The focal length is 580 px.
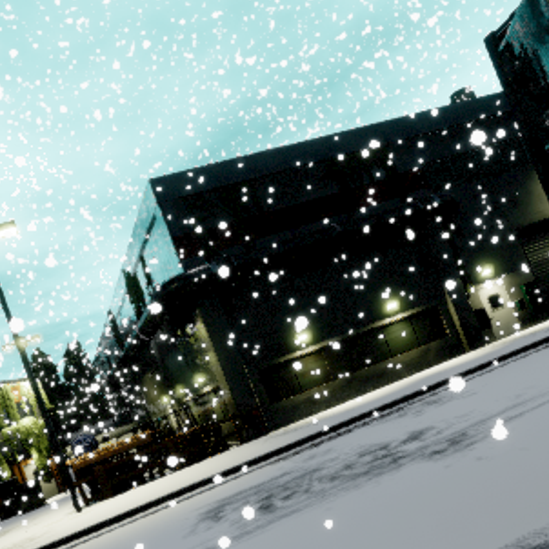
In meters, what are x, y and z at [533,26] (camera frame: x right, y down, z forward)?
(1.62, -1.51, 4.25)

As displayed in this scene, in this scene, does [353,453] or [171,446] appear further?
[171,446]

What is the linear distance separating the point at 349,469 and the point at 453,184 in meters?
21.0

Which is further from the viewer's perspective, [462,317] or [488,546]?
[462,317]

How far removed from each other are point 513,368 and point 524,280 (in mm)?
12675

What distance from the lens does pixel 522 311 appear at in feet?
92.7

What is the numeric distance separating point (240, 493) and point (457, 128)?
22.9m

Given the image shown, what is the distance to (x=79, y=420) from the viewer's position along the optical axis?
73379 mm

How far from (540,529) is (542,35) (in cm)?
395

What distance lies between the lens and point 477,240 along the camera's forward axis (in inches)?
1122

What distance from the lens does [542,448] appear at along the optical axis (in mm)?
7867

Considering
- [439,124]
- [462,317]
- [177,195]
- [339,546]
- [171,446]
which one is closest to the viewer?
[339,546]

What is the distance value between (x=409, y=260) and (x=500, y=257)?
4.82 m

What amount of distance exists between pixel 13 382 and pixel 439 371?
26702 millimetres

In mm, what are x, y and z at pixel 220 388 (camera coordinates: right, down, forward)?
(-2191, 4668, 22883)

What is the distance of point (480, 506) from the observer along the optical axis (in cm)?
633

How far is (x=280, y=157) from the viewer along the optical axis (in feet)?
84.9

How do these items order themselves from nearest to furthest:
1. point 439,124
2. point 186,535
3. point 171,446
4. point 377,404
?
point 186,535, point 377,404, point 171,446, point 439,124

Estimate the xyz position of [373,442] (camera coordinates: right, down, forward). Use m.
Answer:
(2.20, 3.84, 12.87)

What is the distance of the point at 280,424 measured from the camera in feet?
74.2

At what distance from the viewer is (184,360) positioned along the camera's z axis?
27702 millimetres

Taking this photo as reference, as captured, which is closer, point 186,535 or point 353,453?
point 186,535

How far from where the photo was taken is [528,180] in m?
30.6
